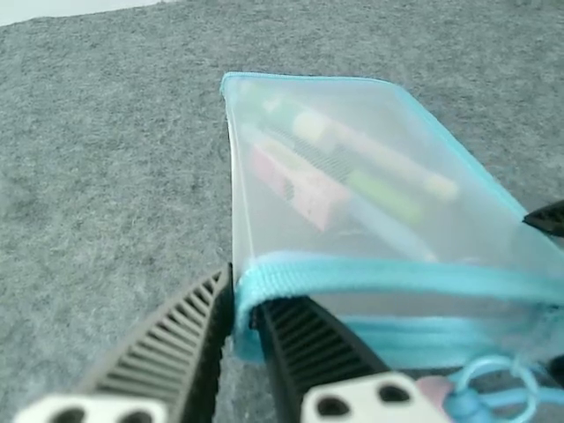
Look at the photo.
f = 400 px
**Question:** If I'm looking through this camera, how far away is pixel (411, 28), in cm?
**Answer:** ~34.8 centimeters

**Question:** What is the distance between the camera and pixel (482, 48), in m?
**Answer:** ~0.332 meters

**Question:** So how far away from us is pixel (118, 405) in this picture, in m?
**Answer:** ~0.071 meters

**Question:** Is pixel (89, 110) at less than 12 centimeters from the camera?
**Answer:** No

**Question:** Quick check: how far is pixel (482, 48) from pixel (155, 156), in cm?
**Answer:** ~27.8 centimeters

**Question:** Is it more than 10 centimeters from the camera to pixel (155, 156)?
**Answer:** Yes

